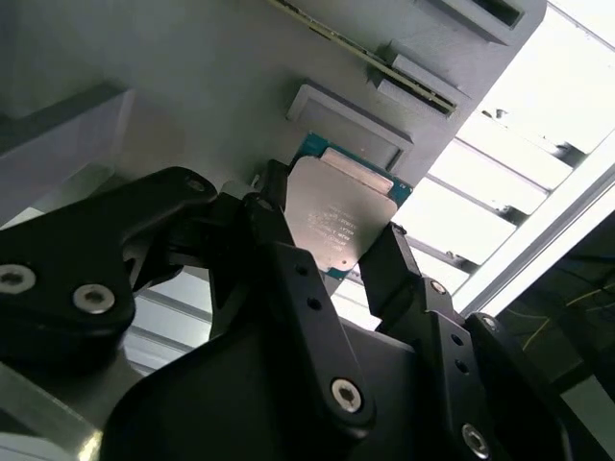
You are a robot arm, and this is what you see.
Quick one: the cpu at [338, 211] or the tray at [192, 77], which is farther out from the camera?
The tray is deeper.
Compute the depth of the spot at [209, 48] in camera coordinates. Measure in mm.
Depth: 165 mm.
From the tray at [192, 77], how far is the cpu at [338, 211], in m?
Looks like 0.094 m.
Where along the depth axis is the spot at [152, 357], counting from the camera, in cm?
Roughly 28.8 cm.
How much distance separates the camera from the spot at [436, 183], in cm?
About 20.1 cm from the camera.
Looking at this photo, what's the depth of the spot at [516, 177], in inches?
Roughly 7.8 in.
